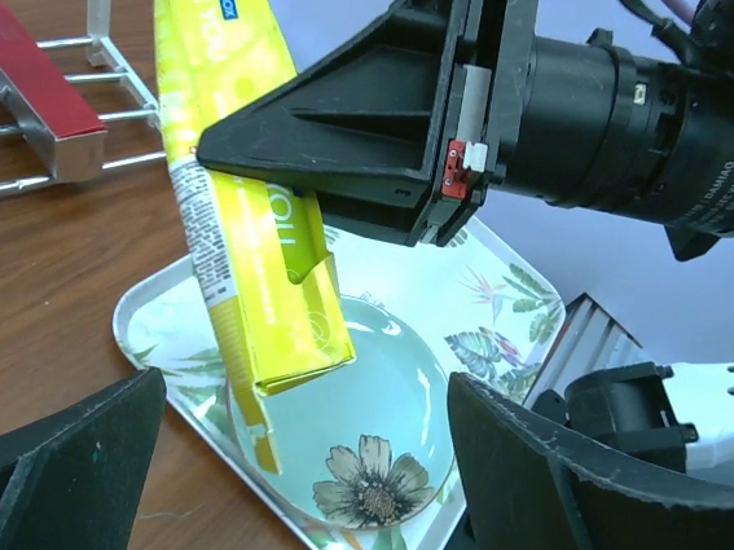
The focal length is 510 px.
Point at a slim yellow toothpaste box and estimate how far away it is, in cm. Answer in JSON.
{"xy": [264, 264], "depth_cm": 17.1}
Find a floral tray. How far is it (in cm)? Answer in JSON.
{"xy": [488, 316], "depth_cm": 56.5}
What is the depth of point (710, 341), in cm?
59.5
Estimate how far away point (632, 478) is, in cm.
7.5
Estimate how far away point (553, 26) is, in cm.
54.4
